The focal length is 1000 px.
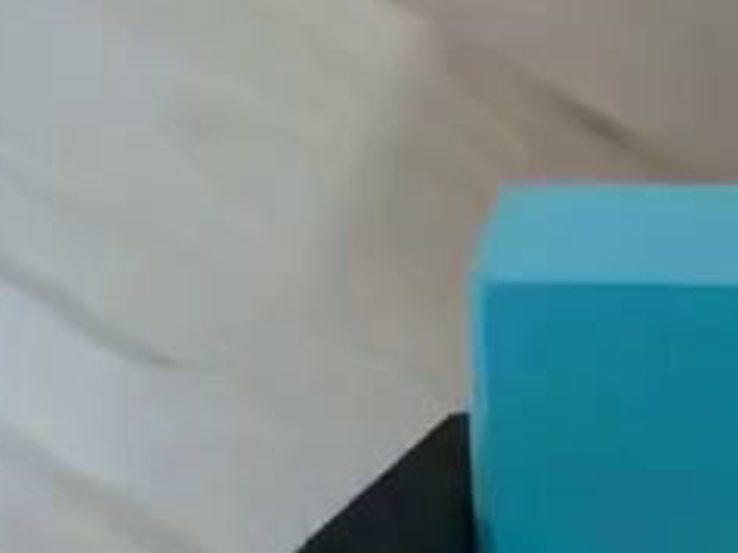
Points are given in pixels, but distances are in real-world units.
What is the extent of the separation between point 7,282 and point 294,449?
0.056m

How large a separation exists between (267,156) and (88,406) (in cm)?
5.8

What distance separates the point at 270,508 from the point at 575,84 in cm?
8.9

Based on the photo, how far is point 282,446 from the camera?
0.172 meters

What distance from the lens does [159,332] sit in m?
0.173

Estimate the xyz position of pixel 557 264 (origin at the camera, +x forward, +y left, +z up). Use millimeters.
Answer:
(79, -15, 1)

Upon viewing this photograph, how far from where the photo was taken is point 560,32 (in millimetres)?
136

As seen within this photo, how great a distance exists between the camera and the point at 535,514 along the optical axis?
79 mm

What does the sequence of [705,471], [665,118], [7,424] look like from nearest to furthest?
[705,471] → [665,118] → [7,424]

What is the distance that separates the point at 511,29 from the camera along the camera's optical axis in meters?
0.139

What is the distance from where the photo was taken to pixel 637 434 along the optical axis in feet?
0.250

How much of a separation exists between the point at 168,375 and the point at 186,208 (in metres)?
0.030

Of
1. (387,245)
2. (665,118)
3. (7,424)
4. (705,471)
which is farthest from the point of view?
(7,424)

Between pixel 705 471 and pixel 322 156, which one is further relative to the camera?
pixel 322 156

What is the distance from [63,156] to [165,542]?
7.0 cm

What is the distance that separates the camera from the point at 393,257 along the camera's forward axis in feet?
0.509

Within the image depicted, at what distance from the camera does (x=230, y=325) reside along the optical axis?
16.8 cm

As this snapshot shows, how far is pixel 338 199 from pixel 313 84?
0.057 ft

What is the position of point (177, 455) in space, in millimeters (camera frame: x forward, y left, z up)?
(180, 32, -31)

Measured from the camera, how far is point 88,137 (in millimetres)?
167

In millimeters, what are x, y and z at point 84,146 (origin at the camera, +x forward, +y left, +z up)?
(168, 44, 21)

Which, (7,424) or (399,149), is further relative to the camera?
(7,424)

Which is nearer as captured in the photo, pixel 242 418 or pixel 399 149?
pixel 399 149
